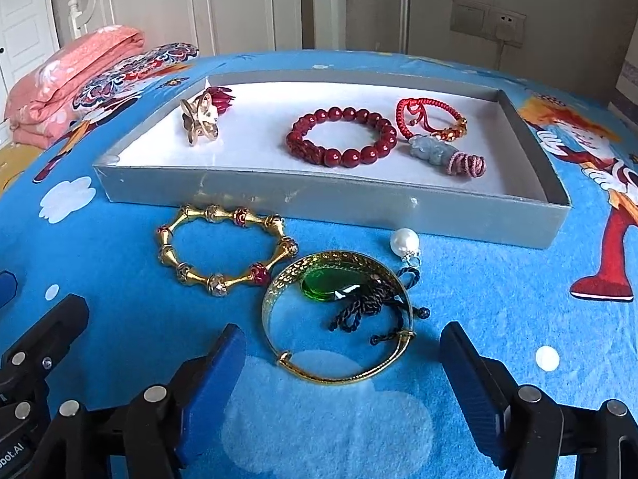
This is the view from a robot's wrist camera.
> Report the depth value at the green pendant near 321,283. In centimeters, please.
Around 13.7 cm
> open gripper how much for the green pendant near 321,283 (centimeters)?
Around 1.4 cm
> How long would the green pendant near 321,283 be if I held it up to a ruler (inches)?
Around 1.0 in
